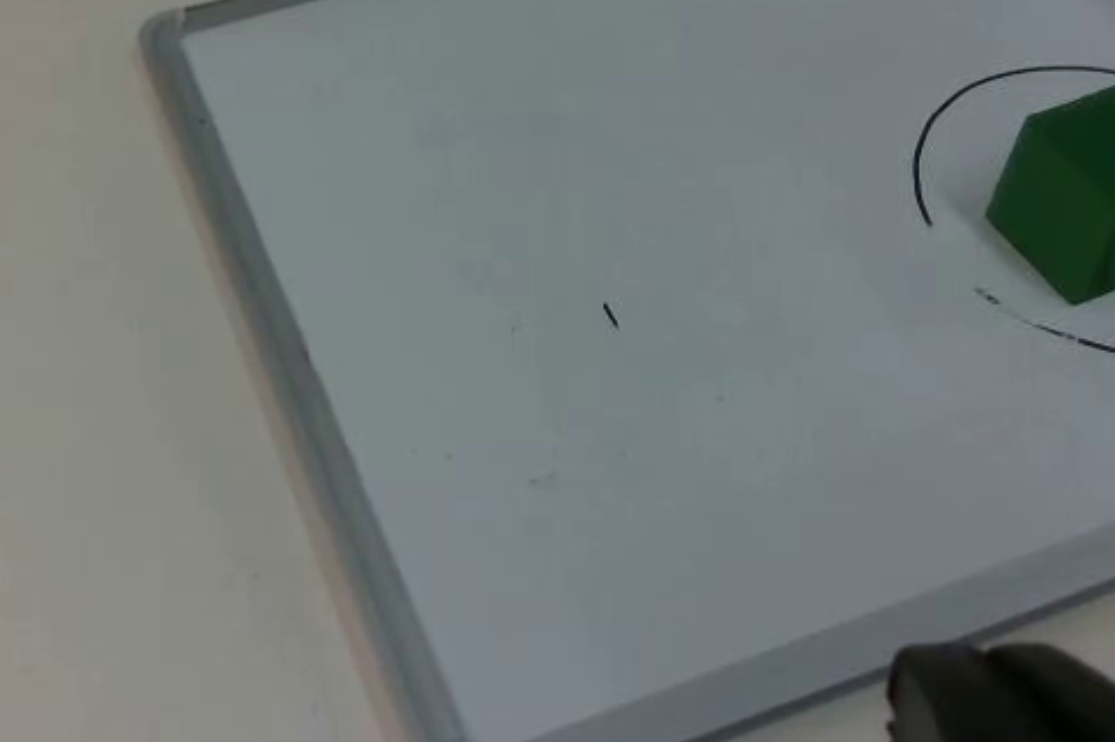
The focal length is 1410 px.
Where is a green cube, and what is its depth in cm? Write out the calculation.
Pixel: (1086, 194)
Opposite edges: (1071, 102), (1071, 303)
Apparent size = 303 - 102 = 201 px
Actual size: about 6.9 cm
Distance = focal length * actual size / apparent size = 1410 * 6.9 / 201 = 48.4 cm
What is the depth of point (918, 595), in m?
0.429
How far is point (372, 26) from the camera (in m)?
0.620
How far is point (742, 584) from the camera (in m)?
0.432
